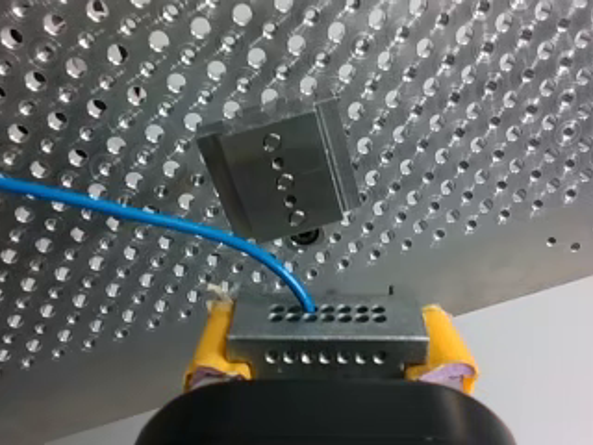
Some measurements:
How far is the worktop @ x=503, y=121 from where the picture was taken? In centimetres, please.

30.0cm from the camera.

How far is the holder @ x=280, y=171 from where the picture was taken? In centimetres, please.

17.5cm from the camera.

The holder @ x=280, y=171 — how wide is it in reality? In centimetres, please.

I'd estimate 4.3cm.

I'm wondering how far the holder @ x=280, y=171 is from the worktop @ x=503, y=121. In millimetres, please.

That's roughly 172mm.

